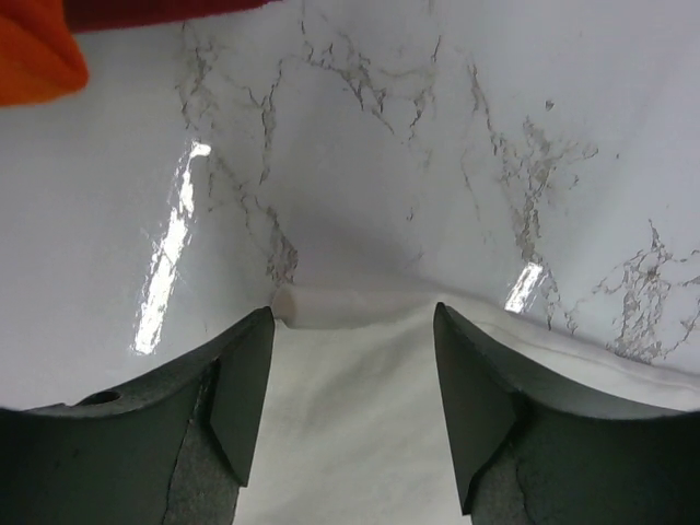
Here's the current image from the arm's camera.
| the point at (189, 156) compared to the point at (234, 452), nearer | the point at (234, 452) |
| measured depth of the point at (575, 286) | 6.9 inches |
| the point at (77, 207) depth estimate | 5.3 inches |
